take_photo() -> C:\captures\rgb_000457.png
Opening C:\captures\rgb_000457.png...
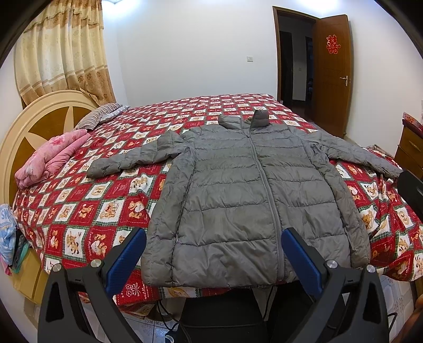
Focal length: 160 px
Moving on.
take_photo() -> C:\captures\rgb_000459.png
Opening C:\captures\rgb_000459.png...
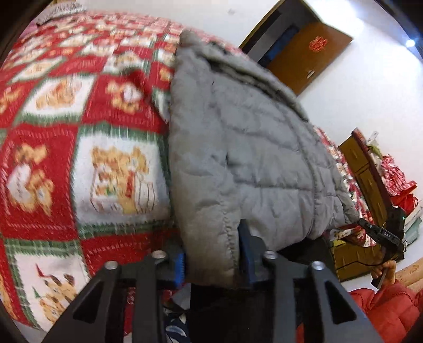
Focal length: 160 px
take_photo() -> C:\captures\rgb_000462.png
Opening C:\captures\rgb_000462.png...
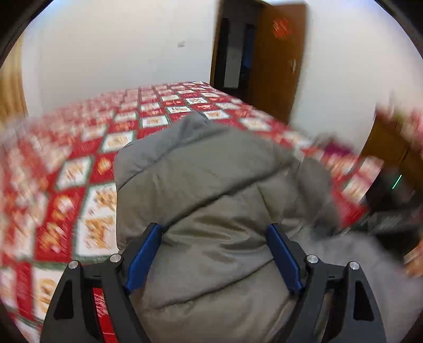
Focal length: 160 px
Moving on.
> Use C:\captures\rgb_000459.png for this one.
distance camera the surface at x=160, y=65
21.4 cm
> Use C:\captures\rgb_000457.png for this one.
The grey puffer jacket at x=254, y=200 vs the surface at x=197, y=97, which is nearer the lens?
The grey puffer jacket at x=254, y=200
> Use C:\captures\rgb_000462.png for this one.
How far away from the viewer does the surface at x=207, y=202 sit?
12.5 cm
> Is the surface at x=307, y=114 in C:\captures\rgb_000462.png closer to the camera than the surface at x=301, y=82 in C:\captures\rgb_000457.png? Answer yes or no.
Yes
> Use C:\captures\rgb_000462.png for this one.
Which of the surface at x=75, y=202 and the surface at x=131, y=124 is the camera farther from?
The surface at x=131, y=124
